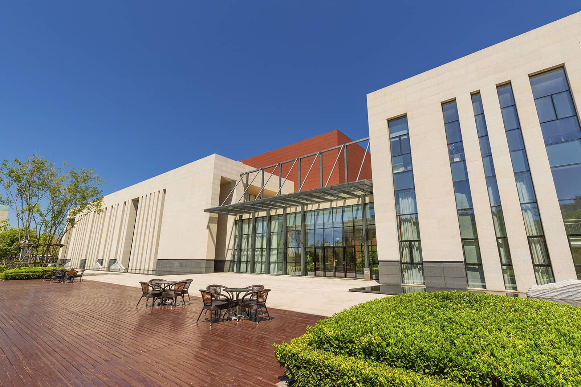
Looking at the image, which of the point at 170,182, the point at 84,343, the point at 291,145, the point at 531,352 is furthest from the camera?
the point at 291,145

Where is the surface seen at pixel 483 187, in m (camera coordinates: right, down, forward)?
(10.67, -0.34, 14.80)

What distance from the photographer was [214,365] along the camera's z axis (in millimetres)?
4852

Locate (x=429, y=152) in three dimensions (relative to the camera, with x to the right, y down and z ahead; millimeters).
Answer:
(8819, -2589, 17031)

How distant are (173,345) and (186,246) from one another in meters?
27.4

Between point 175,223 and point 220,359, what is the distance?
3156cm

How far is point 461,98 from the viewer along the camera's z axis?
1655 cm

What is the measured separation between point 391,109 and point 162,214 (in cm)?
3204

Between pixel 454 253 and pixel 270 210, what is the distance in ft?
62.5

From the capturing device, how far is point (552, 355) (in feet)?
9.23

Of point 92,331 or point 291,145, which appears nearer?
point 92,331

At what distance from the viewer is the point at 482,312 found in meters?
4.59

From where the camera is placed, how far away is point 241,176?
110 feet

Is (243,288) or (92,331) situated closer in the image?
(92,331)

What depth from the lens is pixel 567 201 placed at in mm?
12695

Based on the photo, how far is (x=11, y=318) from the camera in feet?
26.9

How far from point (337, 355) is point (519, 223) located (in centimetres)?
1476

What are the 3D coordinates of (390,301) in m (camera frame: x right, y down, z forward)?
(2.13, 2.32, 5.71)

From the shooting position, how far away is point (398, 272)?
55.8ft

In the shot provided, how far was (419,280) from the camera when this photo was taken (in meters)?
16.3

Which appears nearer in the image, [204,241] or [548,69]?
[548,69]

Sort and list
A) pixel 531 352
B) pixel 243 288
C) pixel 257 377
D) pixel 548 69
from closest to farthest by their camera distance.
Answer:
1. pixel 531 352
2. pixel 257 377
3. pixel 243 288
4. pixel 548 69

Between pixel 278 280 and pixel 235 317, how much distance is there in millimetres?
13799
